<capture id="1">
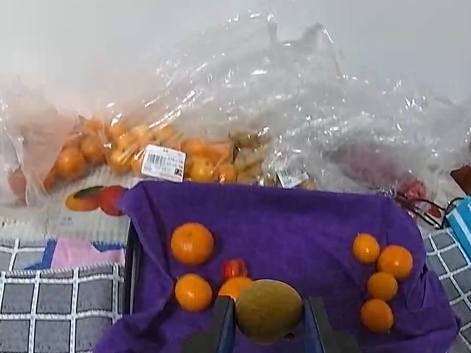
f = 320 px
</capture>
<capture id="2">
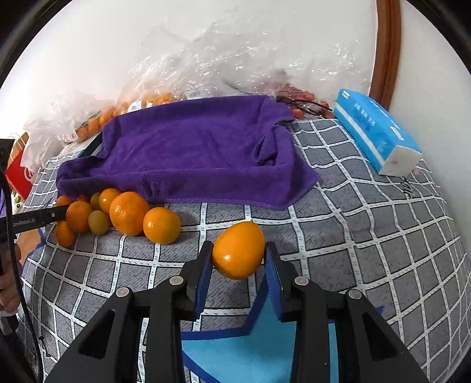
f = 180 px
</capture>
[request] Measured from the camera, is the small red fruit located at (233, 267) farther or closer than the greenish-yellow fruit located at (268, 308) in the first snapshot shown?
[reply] Farther
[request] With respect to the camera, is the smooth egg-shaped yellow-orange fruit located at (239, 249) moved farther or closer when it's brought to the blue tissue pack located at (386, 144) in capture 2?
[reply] Farther
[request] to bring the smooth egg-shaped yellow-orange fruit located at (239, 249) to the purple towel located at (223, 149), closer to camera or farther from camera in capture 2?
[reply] Farther
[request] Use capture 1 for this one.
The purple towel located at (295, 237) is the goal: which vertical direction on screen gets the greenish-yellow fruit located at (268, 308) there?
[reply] Up
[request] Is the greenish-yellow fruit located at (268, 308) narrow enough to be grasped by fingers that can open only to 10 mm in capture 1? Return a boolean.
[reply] False
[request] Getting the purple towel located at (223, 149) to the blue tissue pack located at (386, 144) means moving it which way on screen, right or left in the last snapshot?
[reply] Right
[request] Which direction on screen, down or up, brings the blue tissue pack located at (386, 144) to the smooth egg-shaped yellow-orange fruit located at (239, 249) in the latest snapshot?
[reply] Down
